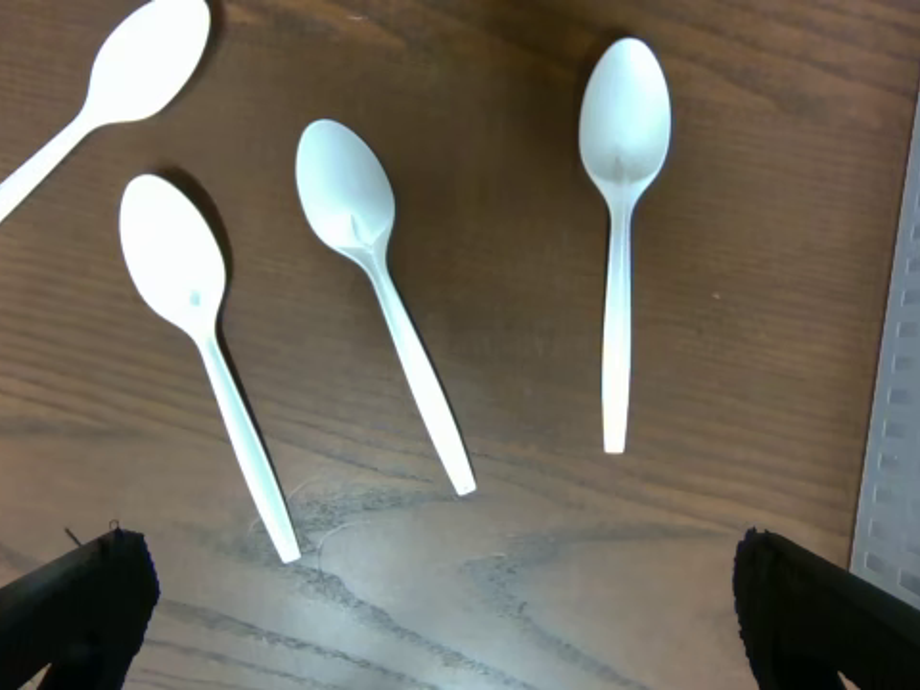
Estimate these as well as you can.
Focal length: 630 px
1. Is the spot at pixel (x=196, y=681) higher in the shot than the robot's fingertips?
no
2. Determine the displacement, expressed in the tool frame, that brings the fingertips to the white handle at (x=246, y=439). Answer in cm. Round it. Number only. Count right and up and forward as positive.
(-8, -8, 15)
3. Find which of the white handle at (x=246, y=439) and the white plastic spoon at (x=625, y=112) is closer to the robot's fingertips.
white handle
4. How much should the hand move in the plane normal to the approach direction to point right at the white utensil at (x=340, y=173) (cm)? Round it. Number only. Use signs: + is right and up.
(-4, 2)
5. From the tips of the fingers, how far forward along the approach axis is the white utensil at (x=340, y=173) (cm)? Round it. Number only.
19
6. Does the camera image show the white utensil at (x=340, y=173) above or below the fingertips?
above
